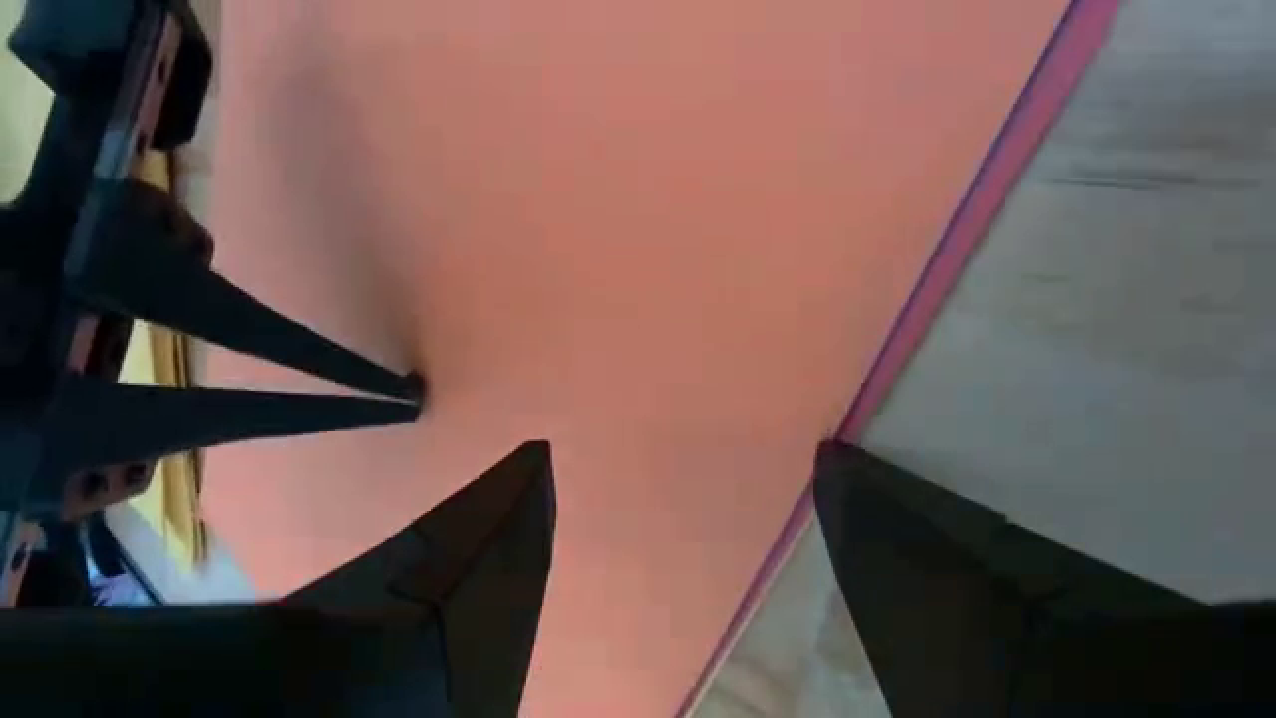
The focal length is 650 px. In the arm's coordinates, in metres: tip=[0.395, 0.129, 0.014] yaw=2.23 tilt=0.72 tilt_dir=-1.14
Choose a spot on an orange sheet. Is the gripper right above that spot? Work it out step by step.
Orange sheet: at (595, 202)
Spot straight below the gripper: (755, 446)
Offset right in the picture ≈ -0.039 m
Offset up in the picture ≈ 0.046 m
Picture right, in the arm's axes = (cos(yaw), sin(yaw)) = (cos(2.23), sin(2.23)) = (-0.612, 0.790)
Picture up, in the arm's axes = (-sin(yaw), cos(yaw)) = (-0.790, -0.612)
Move = offset right * picture right + offset up * picture up = -0.039 * (-0.612, 0.790) + 0.046 * (-0.790, -0.612) = (-0.012, -0.059) m
Target = tip + move = (0.395, 0.129) + (-0.012, -0.059) = (0.383, 0.070) m
Length of the move = sqrt((-0.012)^2 + (-0.059)^2) = 0.060 m
Lined up (within 0.02 m)? 0.060 >= 0.02, so no
